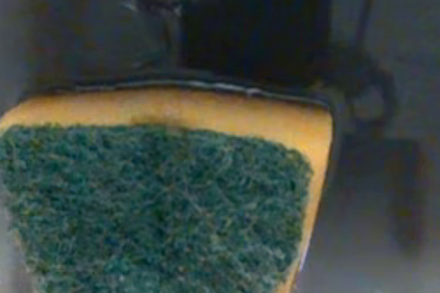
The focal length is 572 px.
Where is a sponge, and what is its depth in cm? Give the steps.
Position in the image: (161, 264)
Edge pixels: (27, 265), (298, 265)
Size in pixels = 298 − 27 = 271 px
Physical size ≈ 4.3 cm
Depth = focal length × physical size ÷ size in pixels = 572 × 4.3 ÷ 271 = 9.1 cm
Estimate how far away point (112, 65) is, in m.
0.113
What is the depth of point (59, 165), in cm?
8.9
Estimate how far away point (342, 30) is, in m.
0.108
